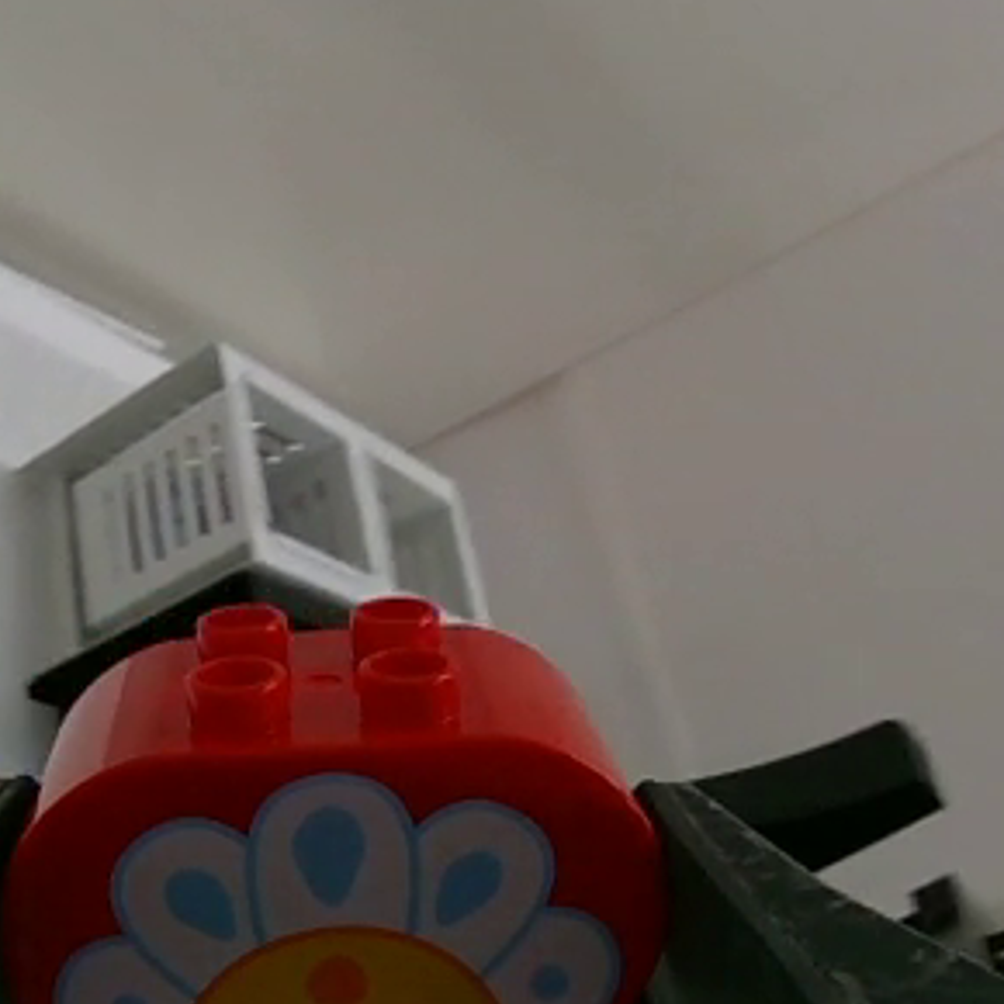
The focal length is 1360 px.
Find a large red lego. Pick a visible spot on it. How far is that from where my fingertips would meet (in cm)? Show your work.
Where the fingertips would meet: pixel (334, 811), depth ≈ 14.9 cm
Large red lego: pixel (327, 867), depth ≈ 12.2 cm
Forward = object depth − fingertip depth = 12.2 − 14.9 = -2.7 cm
Right of the fingertips ≈ 0.0 cm
Down from the fingertips ≈ 0.2 cm
Straight-line distance = √(forward² + right² + down²) = √((-2.7)² + 0.0² + 0.2²) = 2.7 cm
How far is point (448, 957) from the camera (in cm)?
12.6
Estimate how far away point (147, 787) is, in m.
0.118
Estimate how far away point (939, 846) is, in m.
0.737
